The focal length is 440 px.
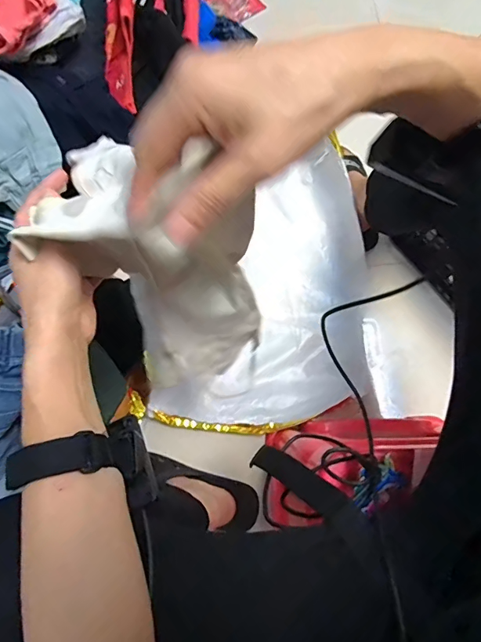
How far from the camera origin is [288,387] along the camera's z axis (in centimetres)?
80.6

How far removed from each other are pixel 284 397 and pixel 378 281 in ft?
0.948

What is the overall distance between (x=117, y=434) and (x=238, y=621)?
18.0 cm

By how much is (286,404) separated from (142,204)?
0.621m

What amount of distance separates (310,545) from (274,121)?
34.4 centimetres

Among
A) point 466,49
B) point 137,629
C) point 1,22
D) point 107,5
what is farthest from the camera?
point 107,5

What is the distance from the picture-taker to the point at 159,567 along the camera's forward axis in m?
0.369

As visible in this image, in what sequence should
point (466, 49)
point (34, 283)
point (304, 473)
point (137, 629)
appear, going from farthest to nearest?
point (304, 473)
point (34, 283)
point (137, 629)
point (466, 49)

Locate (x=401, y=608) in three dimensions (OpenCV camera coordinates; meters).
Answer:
(0.126, 0.225, 0.351)

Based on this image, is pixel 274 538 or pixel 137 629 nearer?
pixel 137 629

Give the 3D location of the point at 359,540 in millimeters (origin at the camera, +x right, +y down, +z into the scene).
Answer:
(102, 188, 382)

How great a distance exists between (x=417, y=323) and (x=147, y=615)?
0.749m

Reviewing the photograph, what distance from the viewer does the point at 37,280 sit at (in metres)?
0.313

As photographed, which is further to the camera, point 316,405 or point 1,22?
point 316,405

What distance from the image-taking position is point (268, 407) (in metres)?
0.789

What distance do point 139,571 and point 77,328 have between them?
0.169 metres

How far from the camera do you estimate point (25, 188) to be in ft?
2.051

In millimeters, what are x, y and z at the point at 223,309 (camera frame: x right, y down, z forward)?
(-21, -15, 543)

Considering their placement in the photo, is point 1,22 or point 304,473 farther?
point 1,22

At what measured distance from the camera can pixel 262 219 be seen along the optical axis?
90.6cm

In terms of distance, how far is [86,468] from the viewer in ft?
0.933

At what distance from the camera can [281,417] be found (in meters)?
0.788

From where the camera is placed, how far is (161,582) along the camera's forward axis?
0.363 metres
